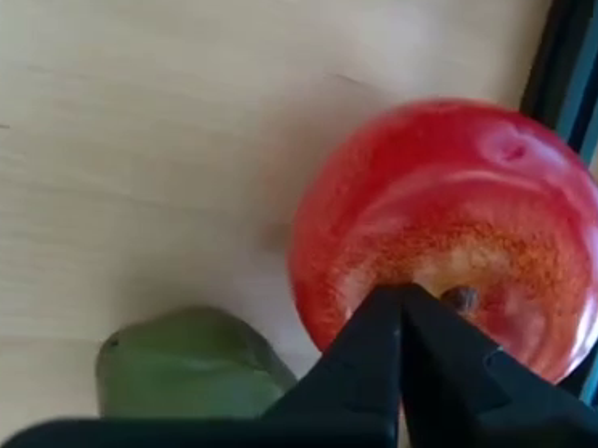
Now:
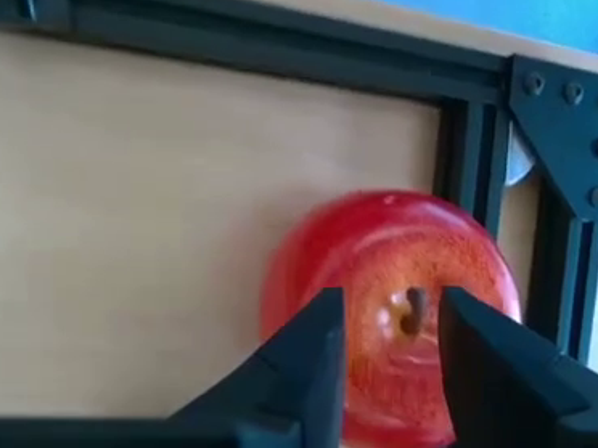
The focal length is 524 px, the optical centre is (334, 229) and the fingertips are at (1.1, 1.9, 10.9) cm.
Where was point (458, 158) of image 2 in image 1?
[575, 38]
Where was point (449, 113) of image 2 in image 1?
out of view
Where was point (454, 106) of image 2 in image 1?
out of view
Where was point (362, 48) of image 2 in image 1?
out of view
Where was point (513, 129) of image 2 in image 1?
out of view
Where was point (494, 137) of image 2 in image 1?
out of view
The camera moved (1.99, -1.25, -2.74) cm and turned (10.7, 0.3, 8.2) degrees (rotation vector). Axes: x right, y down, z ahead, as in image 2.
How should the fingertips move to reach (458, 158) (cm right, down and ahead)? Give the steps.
In image 1: (575, 38)
Lens distortion: small
With the camera's turn undone = (575, 38) rotated by (-10.7, -0.3, -8.2) degrees = (538, 113)
Disparity in x = 538 - 458 = 80 px
Pixels from centre = 538 - 334 = 204 px
Depth = (focal length * move right - pixels from centre * move ahead) / disparity = (524 * 1.99 - 204 * (-2.74)) / 80 = (1042.76 - (-558.96)) / 80 = 1601.72 / 80 = 20.0 cm
Right of the camera = (x - centre x) * depth / focal length = (458 - 334) * 20.0 / 524 = 4.7 cm
Down from the camera = (y - centre y) * depth / focal length = (158 - 229) * 20.0 / 524 = -2.7 cm
Offset = (right, down, depth) - fingertips = (4.7, -2.7, 20.0) - (1.1, 1.9, 10.9) = (3.6, -4.6, 9.1) cm
Between the fingers? no
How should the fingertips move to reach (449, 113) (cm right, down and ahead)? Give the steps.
In image 1: out of view, so can't triangulate
Depth ~ 20.4 cm
Right of the camera = (x - centre x) * depth / focal length = (449 - 334) * 20.4 / 524 = 4.5 cm
Down from the camera = (y - centre y) * depth / focal length = (113 - 229) * 20.4 / 524 = -4.5 cm
Offset = (right, down, depth) - fingertips = (4.5, -4.5, 20.4) - (1.1, 1.9, 10.9) = (3.4, -6.4, 9.5) cm
Between the fingers? no
